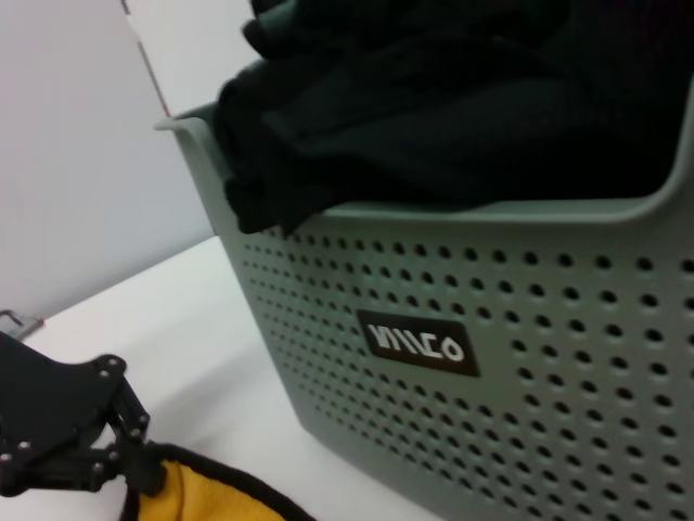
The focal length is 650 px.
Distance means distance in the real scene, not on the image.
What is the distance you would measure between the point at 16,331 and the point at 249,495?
0.482m

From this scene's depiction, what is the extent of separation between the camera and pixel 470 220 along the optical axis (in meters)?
0.184

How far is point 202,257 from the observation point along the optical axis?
799mm

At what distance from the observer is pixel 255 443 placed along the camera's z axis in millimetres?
406

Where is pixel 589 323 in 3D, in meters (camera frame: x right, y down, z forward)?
(0.064, 0.017, 0.179)

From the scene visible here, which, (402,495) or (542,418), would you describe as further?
(402,495)

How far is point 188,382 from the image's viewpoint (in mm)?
505

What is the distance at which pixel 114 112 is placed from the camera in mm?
771

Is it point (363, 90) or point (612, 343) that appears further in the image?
point (363, 90)

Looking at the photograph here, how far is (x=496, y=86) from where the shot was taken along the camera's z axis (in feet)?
0.690

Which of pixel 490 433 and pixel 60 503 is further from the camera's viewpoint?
pixel 60 503

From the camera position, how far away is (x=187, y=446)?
1.403 ft

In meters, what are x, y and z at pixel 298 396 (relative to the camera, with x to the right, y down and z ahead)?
(-0.030, 0.073, 0.355)

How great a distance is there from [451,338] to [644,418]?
0.209 feet

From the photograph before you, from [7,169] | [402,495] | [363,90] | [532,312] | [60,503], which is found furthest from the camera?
[7,169]

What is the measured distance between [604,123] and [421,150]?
49 millimetres

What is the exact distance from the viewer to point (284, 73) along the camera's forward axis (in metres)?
0.260

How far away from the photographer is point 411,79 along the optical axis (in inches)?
9.46

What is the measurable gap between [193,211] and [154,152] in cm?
8.7

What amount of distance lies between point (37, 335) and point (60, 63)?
0.297m

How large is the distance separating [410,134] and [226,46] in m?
0.581

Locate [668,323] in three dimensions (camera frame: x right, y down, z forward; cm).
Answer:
(7.7, 1.5, 16.3)

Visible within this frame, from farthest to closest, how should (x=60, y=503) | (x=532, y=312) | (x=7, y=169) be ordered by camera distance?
1. (x=7, y=169)
2. (x=60, y=503)
3. (x=532, y=312)
